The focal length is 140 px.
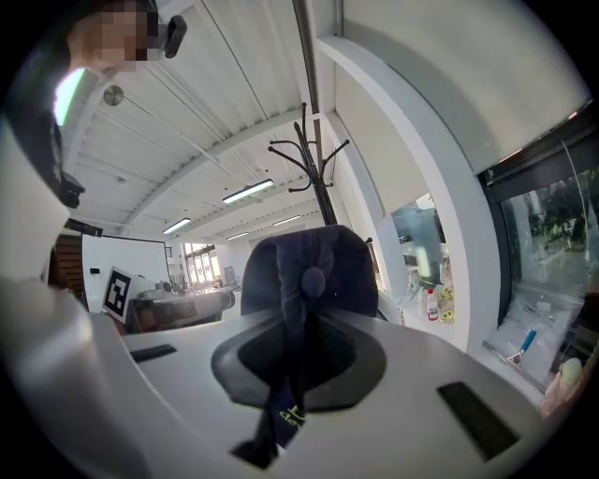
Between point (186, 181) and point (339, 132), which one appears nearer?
point (339, 132)

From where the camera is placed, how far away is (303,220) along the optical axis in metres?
4.387

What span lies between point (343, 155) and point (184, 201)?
353.3cm

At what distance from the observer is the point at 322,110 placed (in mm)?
1414

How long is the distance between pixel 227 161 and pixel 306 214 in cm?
266.7

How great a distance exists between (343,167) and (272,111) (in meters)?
1.365

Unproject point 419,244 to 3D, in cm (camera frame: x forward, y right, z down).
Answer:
(119.4, 121.9, 8.1)

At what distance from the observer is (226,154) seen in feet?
6.086

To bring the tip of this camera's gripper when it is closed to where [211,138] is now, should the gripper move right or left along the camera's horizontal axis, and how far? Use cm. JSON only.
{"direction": "left", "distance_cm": 129.0}

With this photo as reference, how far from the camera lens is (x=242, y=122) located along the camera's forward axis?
1567 millimetres

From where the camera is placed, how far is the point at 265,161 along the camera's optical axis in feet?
8.355

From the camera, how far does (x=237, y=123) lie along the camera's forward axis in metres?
1.548

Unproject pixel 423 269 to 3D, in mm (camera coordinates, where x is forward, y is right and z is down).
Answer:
(1186, 1288, 348)

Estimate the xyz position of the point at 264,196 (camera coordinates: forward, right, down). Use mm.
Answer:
(3638, -959, -1063)

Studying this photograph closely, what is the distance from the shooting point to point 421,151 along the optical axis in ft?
1.315

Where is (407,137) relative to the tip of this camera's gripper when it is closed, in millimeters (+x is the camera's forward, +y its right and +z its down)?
(334, 461, -471)

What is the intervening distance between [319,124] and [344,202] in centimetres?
156.9

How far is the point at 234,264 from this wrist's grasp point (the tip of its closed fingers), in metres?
4.676

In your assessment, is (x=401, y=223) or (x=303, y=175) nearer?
(x=401, y=223)

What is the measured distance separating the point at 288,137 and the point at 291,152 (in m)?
0.402

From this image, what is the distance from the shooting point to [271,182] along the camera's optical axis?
274.7cm

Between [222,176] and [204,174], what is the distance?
35.3 centimetres

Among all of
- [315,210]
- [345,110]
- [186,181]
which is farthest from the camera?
[315,210]

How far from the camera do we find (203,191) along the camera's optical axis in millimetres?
2713

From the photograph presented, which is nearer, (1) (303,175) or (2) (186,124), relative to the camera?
(2) (186,124)

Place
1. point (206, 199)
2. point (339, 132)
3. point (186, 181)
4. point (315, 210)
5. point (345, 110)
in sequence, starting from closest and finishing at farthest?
1. point (345, 110)
2. point (339, 132)
3. point (186, 181)
4. point (206, 199)
5. point (315, 210)

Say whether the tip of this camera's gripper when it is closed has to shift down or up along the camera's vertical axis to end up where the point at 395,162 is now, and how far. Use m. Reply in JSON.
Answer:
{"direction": "up", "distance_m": 0.558}
